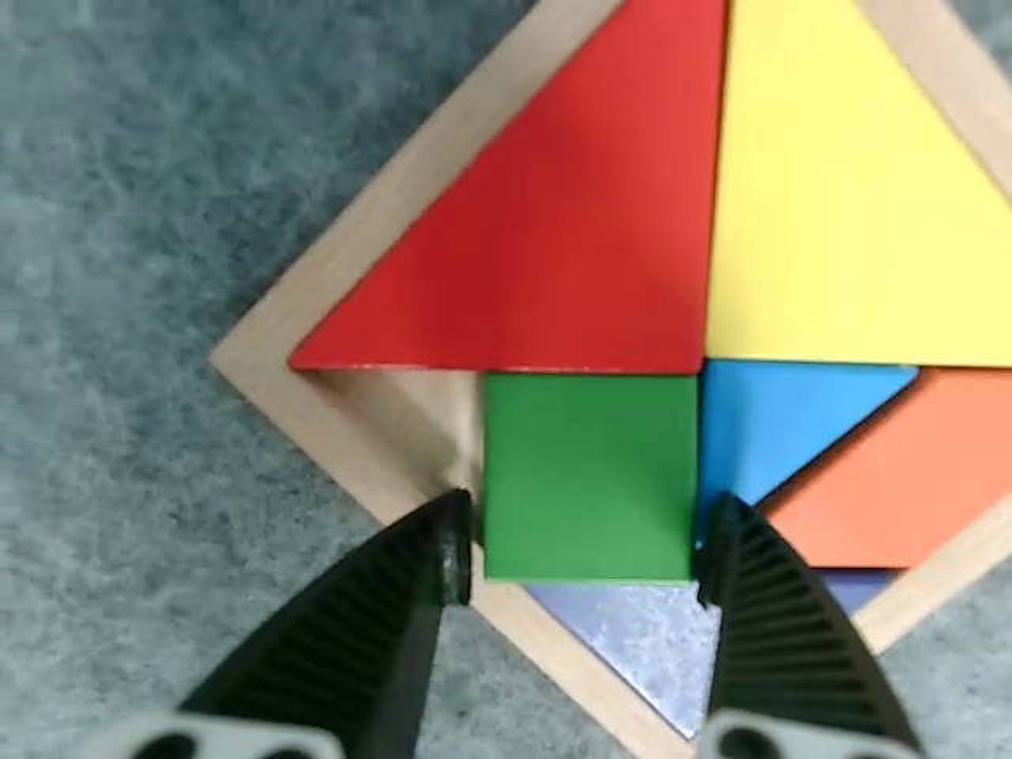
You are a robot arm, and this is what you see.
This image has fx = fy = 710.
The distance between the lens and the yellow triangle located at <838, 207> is 0.111 m.
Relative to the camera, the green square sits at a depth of 0.121 m.
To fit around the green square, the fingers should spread 0.036 m.
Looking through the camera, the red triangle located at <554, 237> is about 0.113 m away.
